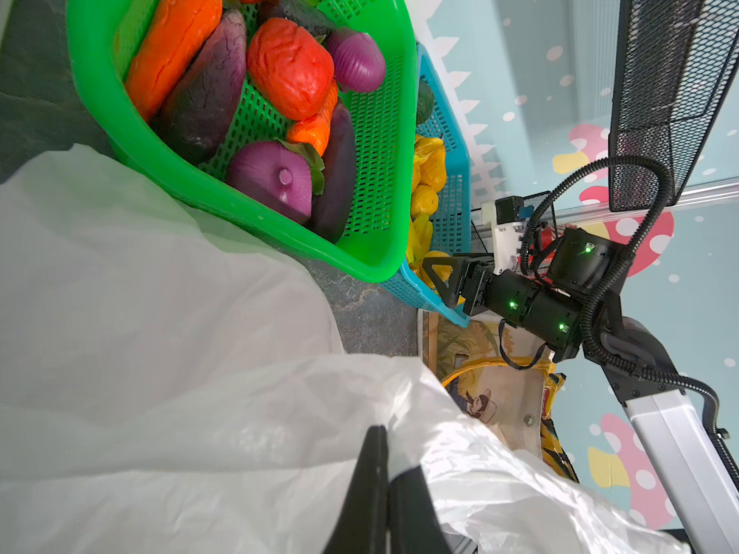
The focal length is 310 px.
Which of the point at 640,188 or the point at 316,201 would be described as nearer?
the point at 316,201

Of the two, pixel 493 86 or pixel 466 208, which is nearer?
pixel 493 86

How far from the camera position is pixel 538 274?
1.229 feet

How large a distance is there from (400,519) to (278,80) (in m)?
0.296

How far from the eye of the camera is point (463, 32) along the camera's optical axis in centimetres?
43.4

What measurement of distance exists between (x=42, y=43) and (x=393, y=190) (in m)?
0.268

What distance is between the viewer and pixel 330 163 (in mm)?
329

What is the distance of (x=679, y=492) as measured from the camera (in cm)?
28.5

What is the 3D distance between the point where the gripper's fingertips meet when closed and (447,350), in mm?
486

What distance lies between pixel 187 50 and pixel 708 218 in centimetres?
101.8

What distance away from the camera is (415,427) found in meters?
0.106

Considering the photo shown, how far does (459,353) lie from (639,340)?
0.269 m

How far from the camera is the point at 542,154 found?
2.091 feet

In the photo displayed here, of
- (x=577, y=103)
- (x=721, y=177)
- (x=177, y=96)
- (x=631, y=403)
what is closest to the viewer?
(x=177, y=96)

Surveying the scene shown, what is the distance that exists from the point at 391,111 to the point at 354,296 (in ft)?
0.751

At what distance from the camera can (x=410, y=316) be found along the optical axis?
57.5cm

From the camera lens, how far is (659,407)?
0.288 metres

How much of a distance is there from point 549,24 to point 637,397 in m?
0.460

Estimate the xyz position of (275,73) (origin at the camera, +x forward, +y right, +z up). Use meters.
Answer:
(0.260, -0.078, 0.160)

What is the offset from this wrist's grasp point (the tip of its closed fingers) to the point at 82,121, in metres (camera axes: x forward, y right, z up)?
(0.110, -0.187, 0.141)

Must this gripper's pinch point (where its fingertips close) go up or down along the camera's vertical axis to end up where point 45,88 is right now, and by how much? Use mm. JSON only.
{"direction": "up", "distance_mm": 152}

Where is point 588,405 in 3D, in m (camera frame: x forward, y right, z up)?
(0.700, 0.510, -0.278)

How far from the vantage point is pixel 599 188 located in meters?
0.719

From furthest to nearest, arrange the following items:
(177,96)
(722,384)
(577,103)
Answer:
(722,384) → (577,103) → (177,96)

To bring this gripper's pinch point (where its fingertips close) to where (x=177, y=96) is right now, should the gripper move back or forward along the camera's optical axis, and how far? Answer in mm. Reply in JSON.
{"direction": "forward", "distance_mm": 124}

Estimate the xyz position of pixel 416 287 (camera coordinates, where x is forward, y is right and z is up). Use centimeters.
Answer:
(37.5, 5.8, -1.1)

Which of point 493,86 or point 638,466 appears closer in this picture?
point 493,86
